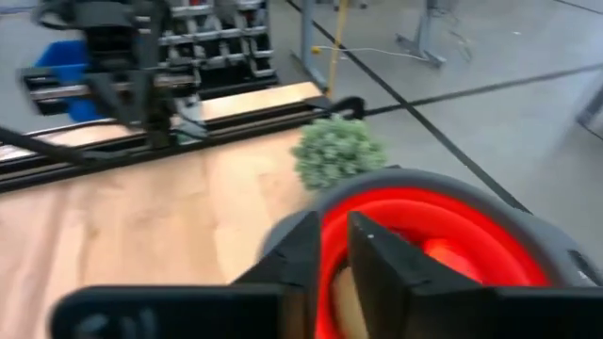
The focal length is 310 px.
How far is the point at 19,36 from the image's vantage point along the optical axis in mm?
3047

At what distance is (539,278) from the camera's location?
0.23 meters

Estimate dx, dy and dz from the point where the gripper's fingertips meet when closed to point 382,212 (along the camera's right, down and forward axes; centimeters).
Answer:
(6.4, 2.0, 17.6)

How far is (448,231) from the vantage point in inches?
10.79

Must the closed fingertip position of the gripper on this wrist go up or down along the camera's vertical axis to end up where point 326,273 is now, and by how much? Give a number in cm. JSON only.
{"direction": "down", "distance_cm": 6.9}

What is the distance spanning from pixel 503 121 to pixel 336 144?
2288 millimetres

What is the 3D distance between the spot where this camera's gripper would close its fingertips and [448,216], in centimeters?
21.0

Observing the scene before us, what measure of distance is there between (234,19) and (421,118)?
151.0cm

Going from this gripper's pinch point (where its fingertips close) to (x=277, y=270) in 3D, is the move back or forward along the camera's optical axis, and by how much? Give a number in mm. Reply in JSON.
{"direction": "back", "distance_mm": 46}

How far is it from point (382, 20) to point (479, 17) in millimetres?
1235

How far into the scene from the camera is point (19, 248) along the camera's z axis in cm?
46.9

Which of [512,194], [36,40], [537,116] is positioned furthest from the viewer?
[36,40]

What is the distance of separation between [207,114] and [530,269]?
0.65 m

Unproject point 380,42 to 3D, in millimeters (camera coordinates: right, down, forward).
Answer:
(829, -1380, 3230)

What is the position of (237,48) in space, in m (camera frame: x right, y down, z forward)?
(-0.481, -0.914, 2.240)

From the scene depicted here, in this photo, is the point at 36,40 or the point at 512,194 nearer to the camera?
the point at 512,194

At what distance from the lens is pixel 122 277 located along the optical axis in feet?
1.43

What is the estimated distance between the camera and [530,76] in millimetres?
2690

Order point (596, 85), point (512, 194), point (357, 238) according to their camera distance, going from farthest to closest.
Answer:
point (596, 85), point (512, 194), point (357, 238)

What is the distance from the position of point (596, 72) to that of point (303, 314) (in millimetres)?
3920

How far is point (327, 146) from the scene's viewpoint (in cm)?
44.6

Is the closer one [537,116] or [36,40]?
[537,116]

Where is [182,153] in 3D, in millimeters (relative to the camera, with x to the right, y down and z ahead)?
(-250, -37, 628)

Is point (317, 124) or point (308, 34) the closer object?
point (317, 124)

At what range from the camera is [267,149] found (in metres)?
0.64

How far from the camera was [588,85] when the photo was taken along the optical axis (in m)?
2.59

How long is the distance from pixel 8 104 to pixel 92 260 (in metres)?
2.56
